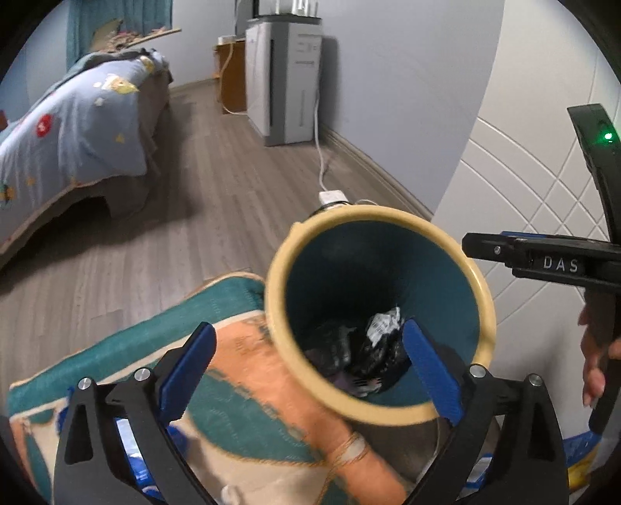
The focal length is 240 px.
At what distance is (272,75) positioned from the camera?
2.356 ft

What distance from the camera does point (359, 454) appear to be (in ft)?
0.482

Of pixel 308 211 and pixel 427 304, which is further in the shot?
pixel 308 211

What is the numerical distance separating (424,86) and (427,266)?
1.658 feet

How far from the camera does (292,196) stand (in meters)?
0.735

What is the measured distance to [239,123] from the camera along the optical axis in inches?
45.68

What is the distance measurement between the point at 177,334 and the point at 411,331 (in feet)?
0.651

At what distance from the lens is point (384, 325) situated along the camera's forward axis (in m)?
0.380

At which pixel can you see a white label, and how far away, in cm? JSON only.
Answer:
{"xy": [384, 324], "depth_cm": 38.0}

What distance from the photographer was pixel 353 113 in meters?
0.774

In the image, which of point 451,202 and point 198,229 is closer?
point 451,202

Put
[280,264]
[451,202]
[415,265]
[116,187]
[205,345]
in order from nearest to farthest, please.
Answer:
1. [205,345]
2. [280,264]
3. [415,265]
4. [451,202]
5. [116,187]

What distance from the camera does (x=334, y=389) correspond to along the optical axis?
6.41 inches

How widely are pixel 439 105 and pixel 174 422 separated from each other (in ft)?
2.481

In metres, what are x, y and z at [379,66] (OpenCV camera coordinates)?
(0.215, -0.602, 0.559)

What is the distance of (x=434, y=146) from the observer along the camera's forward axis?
52.5cm

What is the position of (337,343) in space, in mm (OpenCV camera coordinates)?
(47, 156, 406)

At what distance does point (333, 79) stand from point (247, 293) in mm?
962
